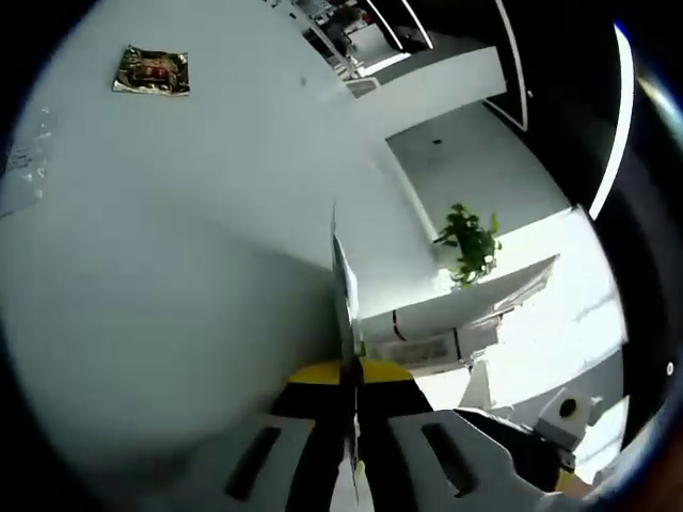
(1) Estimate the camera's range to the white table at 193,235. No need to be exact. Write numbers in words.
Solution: ninety-five millimetres
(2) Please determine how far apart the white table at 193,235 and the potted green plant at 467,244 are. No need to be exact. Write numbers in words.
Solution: nine hundred seventy-four millimetres
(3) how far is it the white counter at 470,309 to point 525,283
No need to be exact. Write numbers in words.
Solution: fifty-three millimetres
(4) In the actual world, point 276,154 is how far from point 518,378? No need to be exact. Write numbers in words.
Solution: two thousand five hundred eighty-four millimetres
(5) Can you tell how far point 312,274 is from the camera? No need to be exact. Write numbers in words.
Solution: one hundred seventy millimetres
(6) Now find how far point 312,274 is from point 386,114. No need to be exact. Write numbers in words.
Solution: two thousand nine hundred eighteen millimetres
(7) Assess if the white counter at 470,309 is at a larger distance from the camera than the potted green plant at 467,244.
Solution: no
